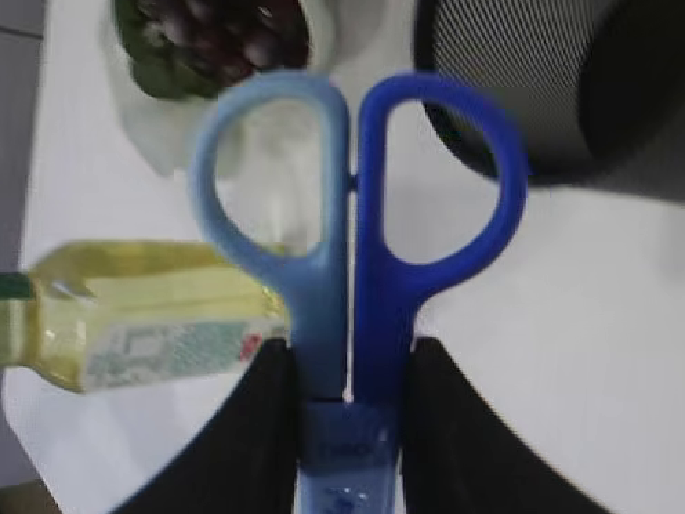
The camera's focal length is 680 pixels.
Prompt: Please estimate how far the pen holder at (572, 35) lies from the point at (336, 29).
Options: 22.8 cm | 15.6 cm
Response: 15.6 cm

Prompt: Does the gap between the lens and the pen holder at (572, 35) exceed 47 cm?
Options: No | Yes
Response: No

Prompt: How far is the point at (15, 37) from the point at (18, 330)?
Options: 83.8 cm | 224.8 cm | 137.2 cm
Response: 83.8 cm

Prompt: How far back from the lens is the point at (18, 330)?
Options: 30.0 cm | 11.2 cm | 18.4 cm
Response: 30.0 cm

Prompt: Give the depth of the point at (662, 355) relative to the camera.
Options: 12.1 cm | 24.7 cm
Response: 24.7 cm

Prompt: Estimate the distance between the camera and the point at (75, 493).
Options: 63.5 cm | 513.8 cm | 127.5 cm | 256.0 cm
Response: 63.5 cm

